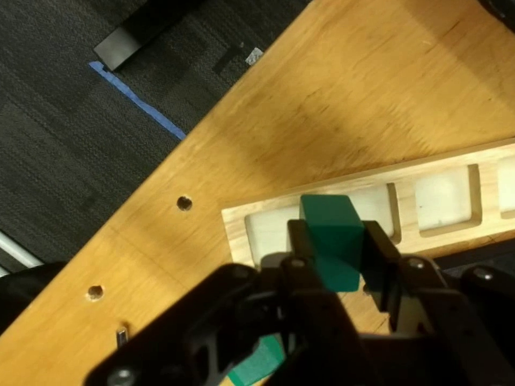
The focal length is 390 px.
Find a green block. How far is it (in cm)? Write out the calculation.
Location: (327, 210)
Endpoints: (324, 195), (352, 290)
Apparent size = sqrt((352 - 324)**2 + (290 - 195)**2) = 99 px
True size ~ 4.7 cm
Depth = focal length * true size / apparent size = 390 * 4.7 / 99 = 18.5 cm
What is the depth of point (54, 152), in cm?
108.2
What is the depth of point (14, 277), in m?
1.082
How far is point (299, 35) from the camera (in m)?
0.215
